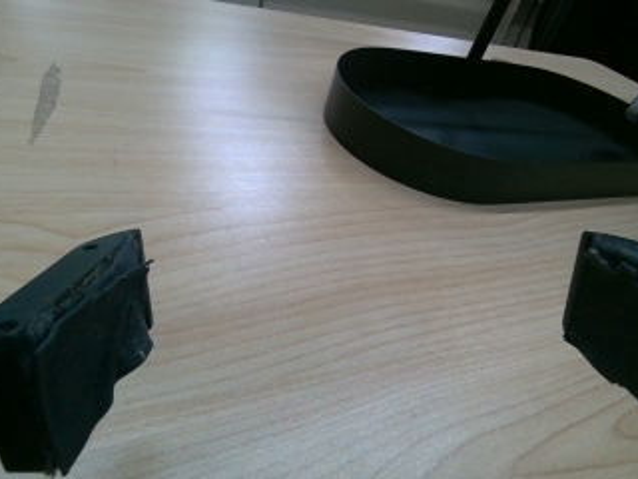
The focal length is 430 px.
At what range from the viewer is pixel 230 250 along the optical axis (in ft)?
0.579

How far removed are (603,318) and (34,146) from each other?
0.224 m

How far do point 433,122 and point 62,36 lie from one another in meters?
0.265

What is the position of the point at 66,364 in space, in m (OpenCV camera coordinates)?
(-0.036, 0.018, 0.062)

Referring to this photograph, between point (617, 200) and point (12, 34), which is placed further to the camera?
point (617, 200)

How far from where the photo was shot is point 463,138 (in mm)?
313

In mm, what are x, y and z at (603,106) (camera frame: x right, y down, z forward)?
(255, -119, 388)

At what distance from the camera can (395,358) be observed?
0.156 metres

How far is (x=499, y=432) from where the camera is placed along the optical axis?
142 mm

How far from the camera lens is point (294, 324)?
0.156 m

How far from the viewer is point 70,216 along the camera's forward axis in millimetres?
169

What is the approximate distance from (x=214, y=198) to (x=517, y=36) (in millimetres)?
1885

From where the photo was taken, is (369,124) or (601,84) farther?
(601,84)

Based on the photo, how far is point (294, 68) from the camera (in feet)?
1.134

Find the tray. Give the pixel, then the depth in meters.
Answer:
(449, 170), 0.237 meters

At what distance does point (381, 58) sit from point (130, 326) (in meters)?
0.299

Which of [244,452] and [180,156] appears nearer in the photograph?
[244,452]

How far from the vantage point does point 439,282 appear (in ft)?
0.633
